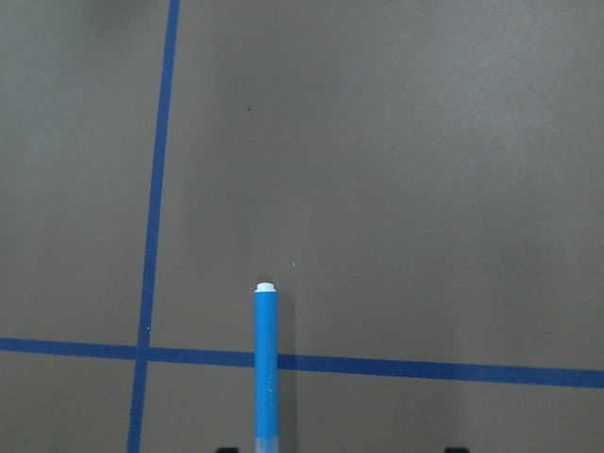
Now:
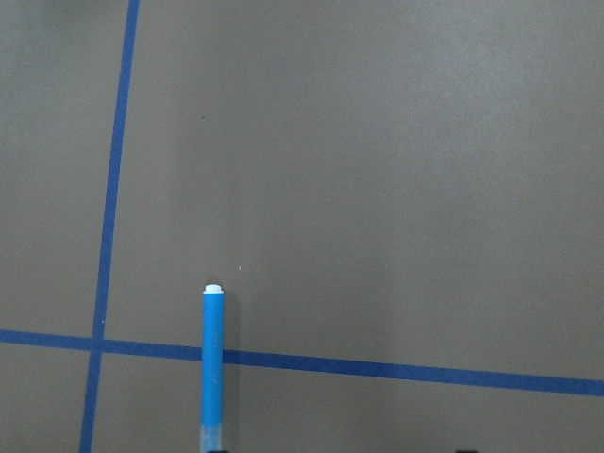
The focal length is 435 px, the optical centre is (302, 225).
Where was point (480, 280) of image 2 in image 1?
[563, 269]
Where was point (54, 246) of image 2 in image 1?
[97, 251]
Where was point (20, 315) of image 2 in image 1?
[62, 323]
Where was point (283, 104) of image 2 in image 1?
[332, 92]
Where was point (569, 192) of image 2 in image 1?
out of view
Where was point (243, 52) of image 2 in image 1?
[288, 43]
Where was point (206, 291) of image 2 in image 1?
[257, 289]
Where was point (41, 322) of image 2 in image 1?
[85, 330]
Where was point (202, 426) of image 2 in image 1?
[257, 439]
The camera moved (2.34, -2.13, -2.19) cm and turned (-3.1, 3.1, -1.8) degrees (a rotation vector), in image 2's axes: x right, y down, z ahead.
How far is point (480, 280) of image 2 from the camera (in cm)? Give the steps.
Match in image 1: (563, 269)
Lens distortion: small
With the camera's turn undone = (563, 269) rotated by (3.1, -3.1, 1.8) degrees = (530, 252)
Parallax in x = 530 - 480 = 50 px
Pixels from centre = 530 - 302 = 228 px
Depth = (focal length * move right - pixels from centre * move ahead) / parallax = (435 * 2.34 - 228 * (-2.19)) / 50 = (1017.9 - (-499.32)) / 50 = 1517.22 / 50 = 30.3 cm
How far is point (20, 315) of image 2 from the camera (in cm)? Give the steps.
Match in image 1: (62, 323)
Lens distortion: small
With the camera's turn undone = (62, 323) rotated by (3.1, -3.1, 1.8) degrees = (30, 293)
Parallax in y = 293 - 315 = -22 px
Pixels from centre = 293 - 225 = 68 px
Depth = (focal length * move down - pixels from centre * move ahead) / parallax = (435 * (-2.13) - 68 * (-2.19)) / (-22) = (-926.55 - (-148.92)) / (-22) = -777.63 / (-22) = 35.3 cm
